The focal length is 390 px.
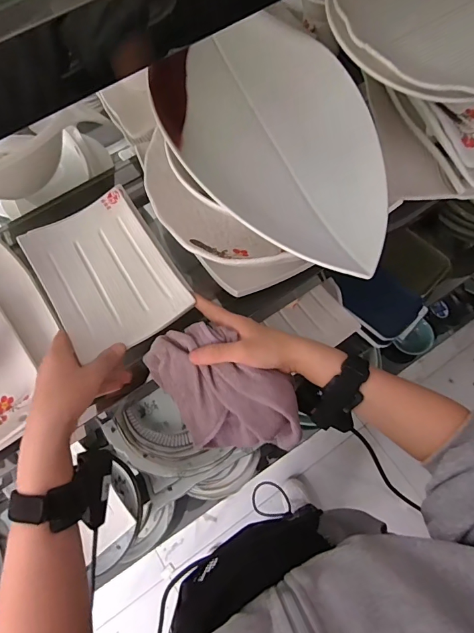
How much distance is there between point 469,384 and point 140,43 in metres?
1.466

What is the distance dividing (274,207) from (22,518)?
1.151 ft

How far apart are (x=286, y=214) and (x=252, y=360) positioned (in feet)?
0.493

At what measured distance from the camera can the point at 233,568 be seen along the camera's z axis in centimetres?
43.0

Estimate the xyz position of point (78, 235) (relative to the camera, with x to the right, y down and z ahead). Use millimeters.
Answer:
(-212, -109, 527)

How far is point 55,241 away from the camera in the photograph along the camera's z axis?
20.56 inches

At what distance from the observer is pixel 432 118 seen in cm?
52.8

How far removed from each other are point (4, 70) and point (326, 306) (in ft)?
1.890

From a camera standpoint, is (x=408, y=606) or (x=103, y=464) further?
(x=103, y=464)

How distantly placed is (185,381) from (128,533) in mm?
435

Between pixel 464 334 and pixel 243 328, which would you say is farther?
pixel 464 334

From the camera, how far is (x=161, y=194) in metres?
0.522

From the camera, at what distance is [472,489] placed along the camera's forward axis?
1.040ft

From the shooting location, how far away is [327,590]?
11.15 inches

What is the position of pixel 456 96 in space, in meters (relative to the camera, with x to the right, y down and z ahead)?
(0.248, -0.248, 0.444)

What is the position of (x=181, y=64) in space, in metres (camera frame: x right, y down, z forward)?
(-0.067, -0.306, 0.478)

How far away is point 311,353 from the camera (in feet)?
1.297

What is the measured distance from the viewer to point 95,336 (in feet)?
1.500

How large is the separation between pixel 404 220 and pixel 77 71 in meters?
0.548

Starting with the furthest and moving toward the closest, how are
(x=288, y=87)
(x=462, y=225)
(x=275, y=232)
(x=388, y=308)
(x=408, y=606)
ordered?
1. (x=462, y=225)
2. (x=388, y=308)
3. (x=288, y=87)
4. (x=275, y=232)
5. (x=408, y=606)

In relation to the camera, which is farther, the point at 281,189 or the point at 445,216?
the point at 445,216

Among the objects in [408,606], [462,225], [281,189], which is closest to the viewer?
[408,606]

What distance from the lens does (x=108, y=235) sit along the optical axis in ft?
1.728
